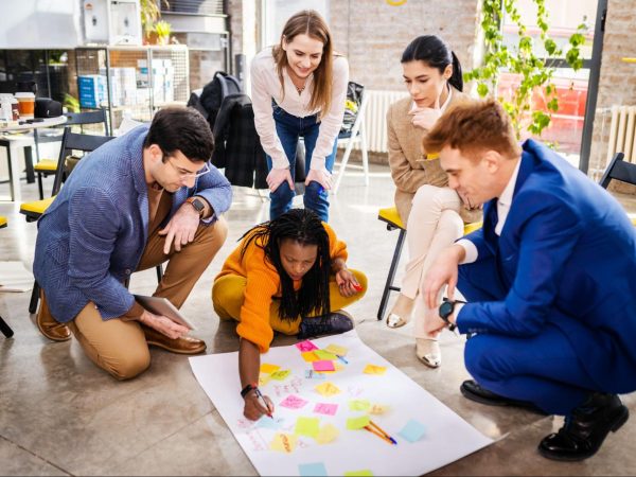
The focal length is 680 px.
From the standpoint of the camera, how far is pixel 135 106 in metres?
6.17

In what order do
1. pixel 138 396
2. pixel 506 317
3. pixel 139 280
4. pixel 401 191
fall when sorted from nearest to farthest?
pixel 506 317, pixel 138 396, pixel 401 191, pixel 139 280

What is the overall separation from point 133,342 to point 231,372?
13.7 inches

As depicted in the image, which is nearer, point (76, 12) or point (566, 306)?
point (566, 306)

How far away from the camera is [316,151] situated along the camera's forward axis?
3.07 meters

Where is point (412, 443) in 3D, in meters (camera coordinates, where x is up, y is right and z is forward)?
(-0.57, 0.26, 1.87)

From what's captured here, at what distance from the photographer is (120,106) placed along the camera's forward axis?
19.8 ft

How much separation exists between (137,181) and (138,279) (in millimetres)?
1201

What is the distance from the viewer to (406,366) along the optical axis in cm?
242

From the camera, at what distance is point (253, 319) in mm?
2188

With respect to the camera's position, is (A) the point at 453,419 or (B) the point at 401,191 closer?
(A) the point at 453,419

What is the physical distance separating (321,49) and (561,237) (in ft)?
4.94

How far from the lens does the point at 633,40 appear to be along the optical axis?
16.6 feet

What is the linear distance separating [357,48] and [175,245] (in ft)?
14.0

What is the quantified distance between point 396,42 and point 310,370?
14.6 ft

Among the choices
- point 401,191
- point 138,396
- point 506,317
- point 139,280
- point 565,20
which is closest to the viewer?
point 506,317

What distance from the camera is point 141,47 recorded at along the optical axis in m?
6.04

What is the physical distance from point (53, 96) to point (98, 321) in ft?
14.9

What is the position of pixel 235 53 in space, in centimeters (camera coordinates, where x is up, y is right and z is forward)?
(191, -85, 697)

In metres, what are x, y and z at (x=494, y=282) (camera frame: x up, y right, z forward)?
(-0.14, 0.54, 2.08)

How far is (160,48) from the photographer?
6.19m

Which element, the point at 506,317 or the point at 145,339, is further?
the point at 145,339

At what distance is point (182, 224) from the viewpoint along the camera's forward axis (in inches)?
96.6
